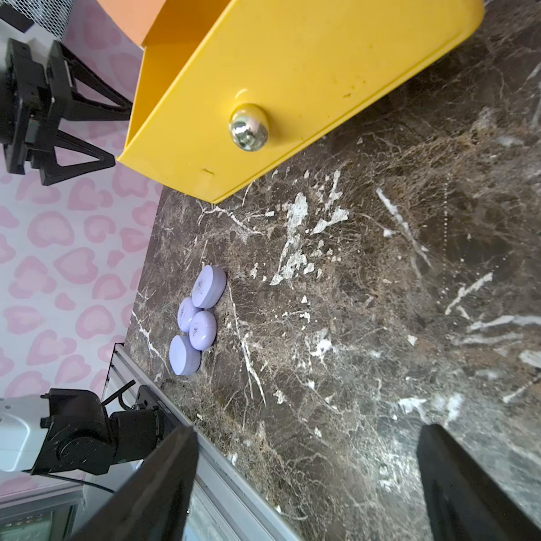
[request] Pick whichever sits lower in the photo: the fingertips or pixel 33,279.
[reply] the fingertips
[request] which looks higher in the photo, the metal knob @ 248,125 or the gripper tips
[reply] the metal knob @ 248,125
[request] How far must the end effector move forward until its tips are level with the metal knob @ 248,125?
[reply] 0.112 meters
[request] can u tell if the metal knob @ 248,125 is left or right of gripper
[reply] left
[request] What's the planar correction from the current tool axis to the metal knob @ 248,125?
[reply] left by 0.030 meters; up by 0.081 meters
